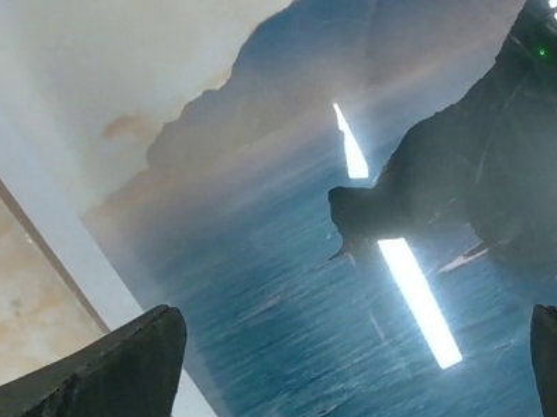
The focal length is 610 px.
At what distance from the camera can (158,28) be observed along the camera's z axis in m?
0.244

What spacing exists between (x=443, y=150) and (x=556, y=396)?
143mm

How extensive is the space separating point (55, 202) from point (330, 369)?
5.32 inches

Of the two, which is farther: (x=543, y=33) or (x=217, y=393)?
(x=217, y=393)

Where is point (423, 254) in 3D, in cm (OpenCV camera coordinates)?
(6.3, 2.0, 25.6)

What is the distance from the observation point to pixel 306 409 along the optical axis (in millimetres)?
272

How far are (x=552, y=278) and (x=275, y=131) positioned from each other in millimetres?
136

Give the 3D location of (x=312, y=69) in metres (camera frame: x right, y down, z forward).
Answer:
(0.014, -0.055, 0.244)

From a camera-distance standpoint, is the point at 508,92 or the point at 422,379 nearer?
the point at 508,92

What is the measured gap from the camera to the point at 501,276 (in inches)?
10.12

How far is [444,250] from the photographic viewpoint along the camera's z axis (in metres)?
0.256

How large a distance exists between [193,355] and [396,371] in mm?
90

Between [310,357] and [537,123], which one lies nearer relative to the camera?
[537,123]

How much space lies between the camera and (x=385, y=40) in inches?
9.49

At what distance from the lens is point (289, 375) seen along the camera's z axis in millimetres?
270

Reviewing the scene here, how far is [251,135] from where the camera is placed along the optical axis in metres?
0.251

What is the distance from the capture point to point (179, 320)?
0.147m

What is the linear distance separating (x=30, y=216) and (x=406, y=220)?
0.154m

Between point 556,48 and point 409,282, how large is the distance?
11.4cm

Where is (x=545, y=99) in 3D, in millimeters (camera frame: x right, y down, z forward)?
(110, -45, 242)

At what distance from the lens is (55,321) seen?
27.1 cm
